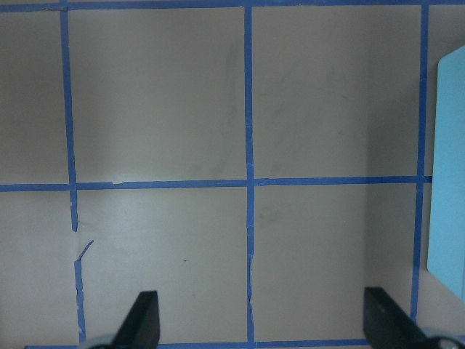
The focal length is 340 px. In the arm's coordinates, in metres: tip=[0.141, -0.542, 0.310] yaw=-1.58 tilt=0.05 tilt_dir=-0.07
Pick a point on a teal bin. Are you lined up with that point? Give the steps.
Teal bin: pixel (450, 167)
Where the gripper would land: (243, 206)
Offset right in the image ≈ 0.263 m
Offset up in the image ≈ 0.053 m
Image right, in the arm's axes = (cos(yaw), sin(yaw)) = (cos(-1.58), sin(-1.58)) = (-0.009, -1.000)
Image up, in the arm's axes = (-sin(yaw), cos(yaw)) = (1.000, -0.009)
Move = offset right × image right + offset up × image up = 0.263 × (-0.009, -1.000) + 0.053 × (1.000, -0.009) = (0.051, -0.263) m
Goal = tip + move = (0.141, -0.542) + (0.051, -0.263) = (0.192, -0.805) m
Length of the move = √(0.051² + (-0.263)²) = 0.268 m
Lined up (within 0.02 m)? 0.268 ≥ 0.02, so no
